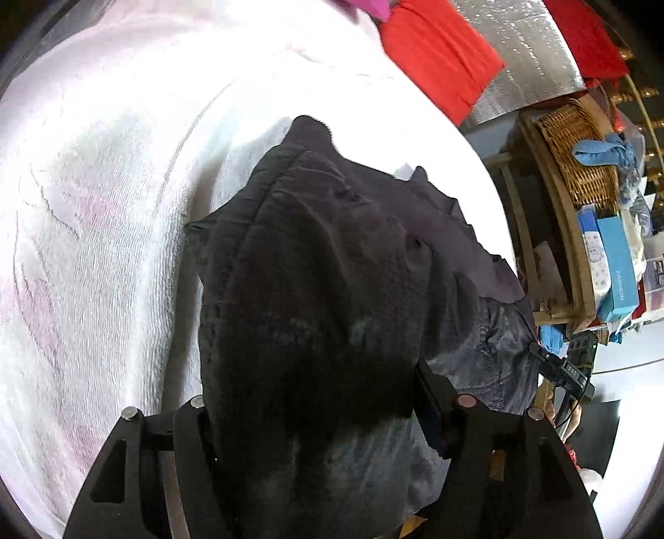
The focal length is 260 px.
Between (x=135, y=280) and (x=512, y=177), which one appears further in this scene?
(x=512, y=177)

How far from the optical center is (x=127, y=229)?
11.0 cm

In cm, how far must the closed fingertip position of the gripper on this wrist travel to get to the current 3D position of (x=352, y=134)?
23.1

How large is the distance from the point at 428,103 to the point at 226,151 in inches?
20.61

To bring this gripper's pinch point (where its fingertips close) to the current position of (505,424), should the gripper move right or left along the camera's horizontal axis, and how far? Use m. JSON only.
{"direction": "right", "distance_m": 0.057}

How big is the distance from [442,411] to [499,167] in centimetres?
121.2

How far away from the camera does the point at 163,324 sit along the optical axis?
11.7cm

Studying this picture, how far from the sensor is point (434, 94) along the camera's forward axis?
18.35 inches

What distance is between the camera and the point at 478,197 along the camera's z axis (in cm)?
47.3

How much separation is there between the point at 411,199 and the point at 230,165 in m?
0.170

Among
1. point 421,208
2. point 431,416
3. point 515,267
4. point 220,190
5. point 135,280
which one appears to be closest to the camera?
point 431,416

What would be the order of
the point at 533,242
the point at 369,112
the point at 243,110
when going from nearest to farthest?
the point at 243,110 → the point at 369,112 → the point at 533,242

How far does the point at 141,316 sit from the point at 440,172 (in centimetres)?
42.6

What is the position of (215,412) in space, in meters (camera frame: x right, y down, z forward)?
(-0.036, 0.040, 0.066)

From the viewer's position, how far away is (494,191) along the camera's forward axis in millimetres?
615

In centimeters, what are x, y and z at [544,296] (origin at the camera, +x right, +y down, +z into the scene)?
(80.0, 4.5, 69.9)

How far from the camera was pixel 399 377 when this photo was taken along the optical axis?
9.3 cm

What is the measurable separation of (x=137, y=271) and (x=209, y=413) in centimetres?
9.6

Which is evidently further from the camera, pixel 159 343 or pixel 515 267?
pixel 515 267

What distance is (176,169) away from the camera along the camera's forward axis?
0.425 feet

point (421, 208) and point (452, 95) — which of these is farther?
point (452, 95)

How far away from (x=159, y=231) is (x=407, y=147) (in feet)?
1.073

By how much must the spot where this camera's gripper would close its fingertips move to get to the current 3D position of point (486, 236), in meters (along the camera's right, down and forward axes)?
(0.325, -0.133, 0.319)

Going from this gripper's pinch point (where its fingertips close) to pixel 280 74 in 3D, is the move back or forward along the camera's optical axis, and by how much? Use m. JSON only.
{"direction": "forward", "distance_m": 0.075}

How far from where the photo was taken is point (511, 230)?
2.744 feet

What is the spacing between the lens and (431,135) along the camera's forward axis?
1.253 ft

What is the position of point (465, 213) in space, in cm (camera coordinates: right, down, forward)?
(24.1, -12.5, 39.3)
